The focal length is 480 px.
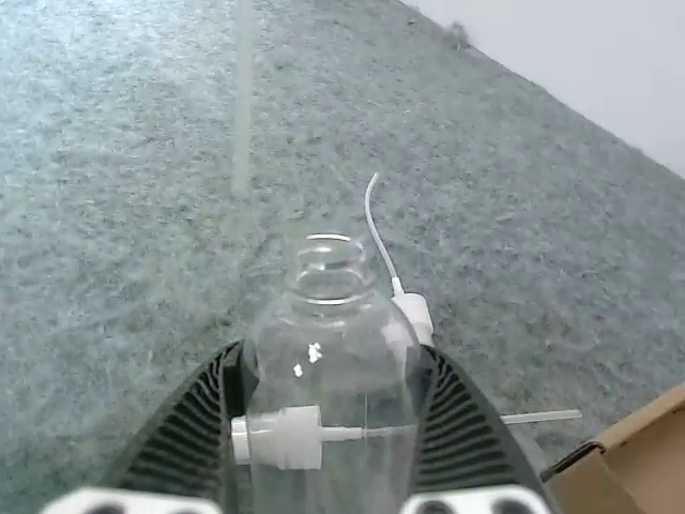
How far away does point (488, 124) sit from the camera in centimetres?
45.7

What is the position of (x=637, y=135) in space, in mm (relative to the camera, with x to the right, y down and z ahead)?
(285, -123, 484)

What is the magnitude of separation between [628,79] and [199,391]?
51.8 cm

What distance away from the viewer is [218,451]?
0.296 ft

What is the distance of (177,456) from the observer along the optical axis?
86 millimetres

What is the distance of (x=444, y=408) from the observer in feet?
0.329

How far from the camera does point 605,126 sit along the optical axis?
0.502 meters

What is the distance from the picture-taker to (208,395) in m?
0.103

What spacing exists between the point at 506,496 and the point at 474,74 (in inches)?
20.03

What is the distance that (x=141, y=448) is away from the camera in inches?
3.35

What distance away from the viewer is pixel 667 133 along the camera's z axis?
1.529 feet

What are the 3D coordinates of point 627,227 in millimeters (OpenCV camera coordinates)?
(232, -26, 407)

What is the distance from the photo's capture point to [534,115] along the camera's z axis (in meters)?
0.482

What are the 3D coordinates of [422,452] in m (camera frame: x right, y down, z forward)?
(0.013, 0.036, 0.090)

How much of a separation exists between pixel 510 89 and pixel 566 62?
0.211ft

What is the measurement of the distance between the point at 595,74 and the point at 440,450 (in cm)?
51.3
